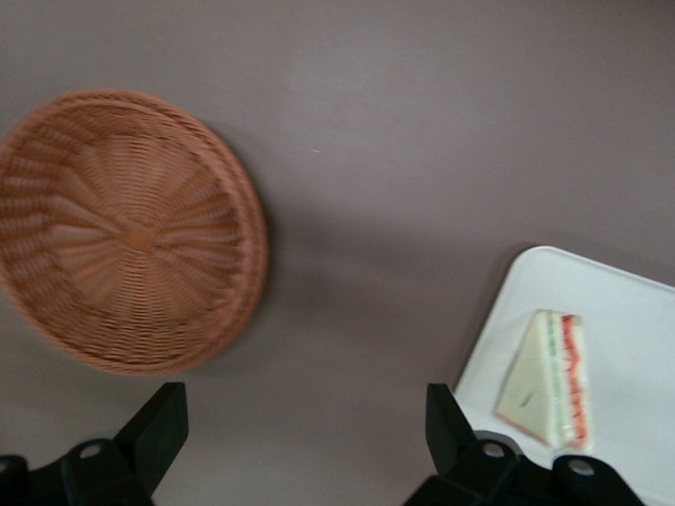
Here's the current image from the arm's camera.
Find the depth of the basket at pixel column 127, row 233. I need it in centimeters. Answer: 44.9 centimeters
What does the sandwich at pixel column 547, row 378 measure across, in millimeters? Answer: 90 millimeters
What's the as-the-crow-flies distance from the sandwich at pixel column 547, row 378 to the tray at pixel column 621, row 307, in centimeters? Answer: 13.4 centimeters
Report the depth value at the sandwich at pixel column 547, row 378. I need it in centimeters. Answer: 41.0 centimeters
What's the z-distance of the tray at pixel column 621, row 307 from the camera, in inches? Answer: 18.0 inches
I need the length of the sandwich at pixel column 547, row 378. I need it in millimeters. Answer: 140 millimeters
